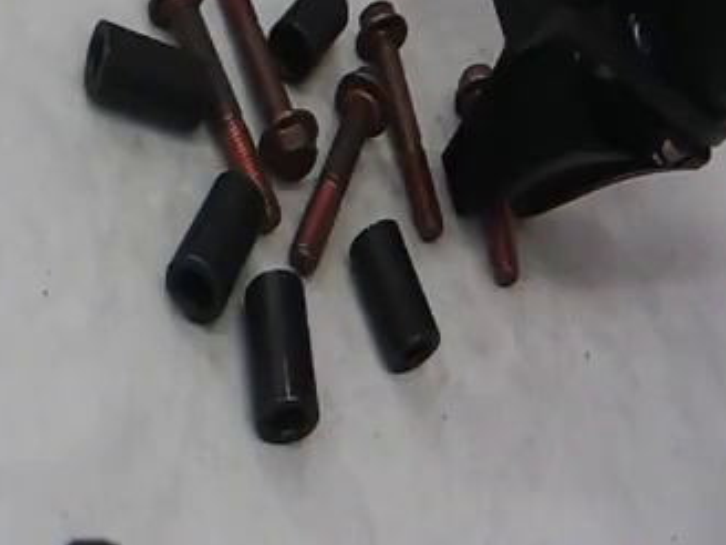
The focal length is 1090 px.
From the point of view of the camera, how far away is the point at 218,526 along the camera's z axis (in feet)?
0.753

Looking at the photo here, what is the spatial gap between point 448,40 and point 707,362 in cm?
13.8

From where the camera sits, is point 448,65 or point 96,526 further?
point 448,65

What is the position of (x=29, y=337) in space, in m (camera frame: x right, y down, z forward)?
(-0.071, 0.014, 0.231)

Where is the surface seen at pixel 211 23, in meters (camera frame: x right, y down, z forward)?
(-0.044, -0.073, 0.320)

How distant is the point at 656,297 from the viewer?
366mm

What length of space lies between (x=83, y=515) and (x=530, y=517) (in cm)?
11.8

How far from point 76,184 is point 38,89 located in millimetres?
29

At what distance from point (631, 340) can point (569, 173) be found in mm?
61

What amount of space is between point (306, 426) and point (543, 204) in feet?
0.419

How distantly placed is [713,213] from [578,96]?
0.141 m

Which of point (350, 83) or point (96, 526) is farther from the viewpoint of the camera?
point (350, 83)

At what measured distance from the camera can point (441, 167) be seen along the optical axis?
344mm

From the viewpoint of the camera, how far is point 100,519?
8.52 inches

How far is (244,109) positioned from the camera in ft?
1.017

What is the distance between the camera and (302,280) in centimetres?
28.5

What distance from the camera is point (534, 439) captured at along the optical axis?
29.6 cm

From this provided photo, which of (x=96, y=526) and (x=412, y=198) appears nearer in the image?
(x=96, y=526)

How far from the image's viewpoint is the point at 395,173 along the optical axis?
329 mm

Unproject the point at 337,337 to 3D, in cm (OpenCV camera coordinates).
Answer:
(-0.7, 1.7, 27.9)

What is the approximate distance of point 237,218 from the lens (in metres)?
0.266
